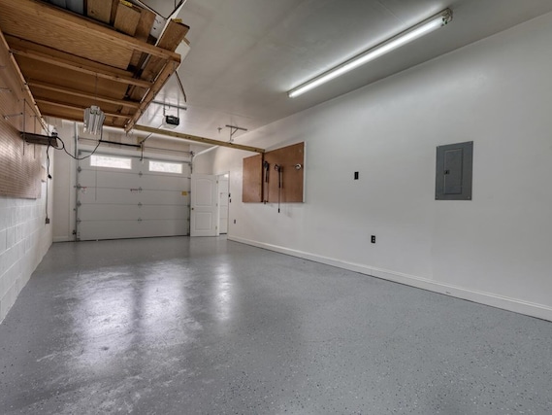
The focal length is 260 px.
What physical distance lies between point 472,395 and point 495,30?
348 centimetres

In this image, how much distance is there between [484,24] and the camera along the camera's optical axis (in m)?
2.73

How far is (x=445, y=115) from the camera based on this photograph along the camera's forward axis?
10.7 feet

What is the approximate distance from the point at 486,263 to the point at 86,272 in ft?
17.1

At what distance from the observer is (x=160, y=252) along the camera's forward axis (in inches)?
218

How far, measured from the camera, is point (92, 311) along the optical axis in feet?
7.89

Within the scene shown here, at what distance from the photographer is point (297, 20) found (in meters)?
2.66

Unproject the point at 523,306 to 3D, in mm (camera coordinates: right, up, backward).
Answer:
(2501, -1003, -2671)

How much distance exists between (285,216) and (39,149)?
4.29 metres

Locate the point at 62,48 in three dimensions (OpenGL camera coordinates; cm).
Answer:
(-200, 149, -235)

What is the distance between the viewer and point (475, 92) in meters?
3.02

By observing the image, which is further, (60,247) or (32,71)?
(60,247)

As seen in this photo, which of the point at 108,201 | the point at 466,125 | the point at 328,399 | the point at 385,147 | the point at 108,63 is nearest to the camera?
the point at 328,399

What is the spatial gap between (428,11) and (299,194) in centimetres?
334

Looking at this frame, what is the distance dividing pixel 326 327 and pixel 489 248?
2.11m

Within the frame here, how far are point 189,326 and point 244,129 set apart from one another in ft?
17.5

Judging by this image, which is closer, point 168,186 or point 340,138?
point 340,138

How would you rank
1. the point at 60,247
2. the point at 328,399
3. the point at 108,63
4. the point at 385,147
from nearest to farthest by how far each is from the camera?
the point at 328,399
the point at 108,63
the point at 385,147
the point at 60,247

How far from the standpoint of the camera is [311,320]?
7.76 ft

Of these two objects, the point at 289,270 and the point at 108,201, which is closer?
the point at 289,270

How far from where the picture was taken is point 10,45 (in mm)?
2254

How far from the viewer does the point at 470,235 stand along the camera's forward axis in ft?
9.96

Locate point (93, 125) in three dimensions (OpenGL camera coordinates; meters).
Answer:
(-2.25, 1.00, -3.11)
